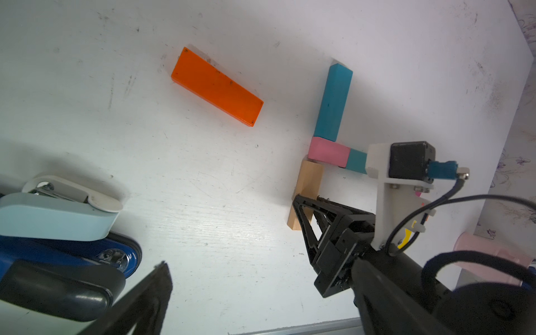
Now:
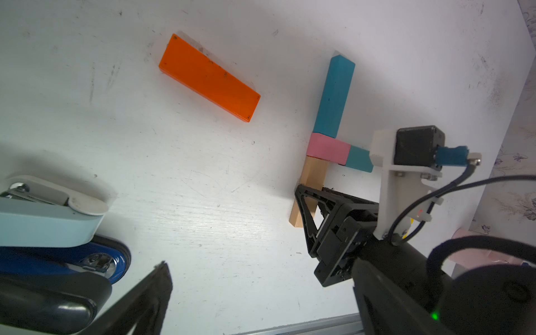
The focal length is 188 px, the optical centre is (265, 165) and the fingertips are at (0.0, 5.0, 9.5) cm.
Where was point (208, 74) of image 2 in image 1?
[215, 83]
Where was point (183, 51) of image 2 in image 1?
[193, 62]
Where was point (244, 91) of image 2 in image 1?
[248, 98]
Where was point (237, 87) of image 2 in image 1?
[241, 94]
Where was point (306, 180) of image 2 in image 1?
[301, 190]
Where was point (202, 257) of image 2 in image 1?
[208, 255]
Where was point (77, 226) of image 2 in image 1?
[95, 222]
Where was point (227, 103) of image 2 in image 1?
[232, 110]
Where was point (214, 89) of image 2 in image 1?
[220, 96]
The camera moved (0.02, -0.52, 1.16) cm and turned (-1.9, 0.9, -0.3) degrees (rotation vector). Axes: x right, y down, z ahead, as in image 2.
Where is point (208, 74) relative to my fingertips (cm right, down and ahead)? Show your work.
Match in image 1: (215, 83)
Lens distortion: small
With the camera's turn undone = (215, 83) rotated by (1.9, -0.9, 0.3) degrees = (211, 75)
Shift in x = 211 - 208 = 3 px, too small to triangulate
Estimated depth ~ 17.0 cm
Right of the camera ~ -5.2 cm
Down from the camera ~ -7.7 cm
Offset = (right, down, depth) - fingertips = (-5.2, -7.7, 17.0) - (0.0, 5.0, 9.5) = (-5.2, -12.7, 7.5) cm
Between the fingers? no
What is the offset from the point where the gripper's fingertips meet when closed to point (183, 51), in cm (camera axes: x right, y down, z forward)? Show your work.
Match in image 1: (193, 62)
Lens distortion: small
With the camera's turn undone = (193, 62) rotated by (1.9, -0.9, 0.3) degrees = (189, 53)
Shift in x = 189 - 183 = 6 px, too small to triangulate
Estimated depth ~ 15.9 cm
Right of the camera ~ -6.9 cm
Down from the camera ~ -9.1 cm
Offset = (right, down, depth) - fingertips = (-6.9, -9.1, 15.9) - (0.0, 5.0, 9.5) = (-6.9, -14.1, 6.4) cm
Between the fingers? no
